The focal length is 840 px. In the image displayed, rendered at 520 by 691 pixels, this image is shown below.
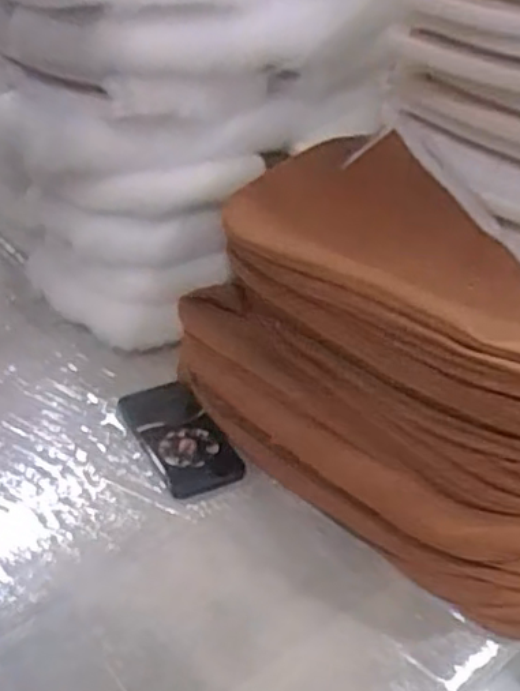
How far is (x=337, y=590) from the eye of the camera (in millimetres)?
695

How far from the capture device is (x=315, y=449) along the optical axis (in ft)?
2.443

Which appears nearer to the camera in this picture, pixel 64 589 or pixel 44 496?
pixel 64 589

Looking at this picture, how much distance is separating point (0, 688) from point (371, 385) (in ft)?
1.288

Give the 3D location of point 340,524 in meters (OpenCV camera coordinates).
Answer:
(0.073, 0.164, 0.752)

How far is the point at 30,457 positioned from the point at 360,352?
0.349m

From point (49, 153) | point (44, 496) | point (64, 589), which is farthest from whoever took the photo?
point (49, 153)

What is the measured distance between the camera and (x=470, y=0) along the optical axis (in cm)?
81.6

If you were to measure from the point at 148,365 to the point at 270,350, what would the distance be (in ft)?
0.638

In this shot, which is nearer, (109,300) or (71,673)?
(71,673)

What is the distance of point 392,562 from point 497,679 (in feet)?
1.089

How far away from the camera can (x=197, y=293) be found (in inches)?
36.18

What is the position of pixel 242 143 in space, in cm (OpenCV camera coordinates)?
(-2.0, -21.7, 93.7)

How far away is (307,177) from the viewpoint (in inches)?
35.62

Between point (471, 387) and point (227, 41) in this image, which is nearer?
point (471, 387)

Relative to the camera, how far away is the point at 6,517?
0.763 m

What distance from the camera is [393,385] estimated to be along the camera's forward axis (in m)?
0.718

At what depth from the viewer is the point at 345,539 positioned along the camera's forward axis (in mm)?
739

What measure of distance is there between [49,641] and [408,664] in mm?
290

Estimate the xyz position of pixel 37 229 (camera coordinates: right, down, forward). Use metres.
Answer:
(-0.286, -0.146, 1.083)

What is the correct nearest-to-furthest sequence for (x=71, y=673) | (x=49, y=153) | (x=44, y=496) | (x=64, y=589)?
(x=71, y=673) < (x=64, y=589) < (x=44, y=496) < (x=49, y=153)

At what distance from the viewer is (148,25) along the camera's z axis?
0.790m

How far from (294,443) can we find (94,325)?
1.097 feet
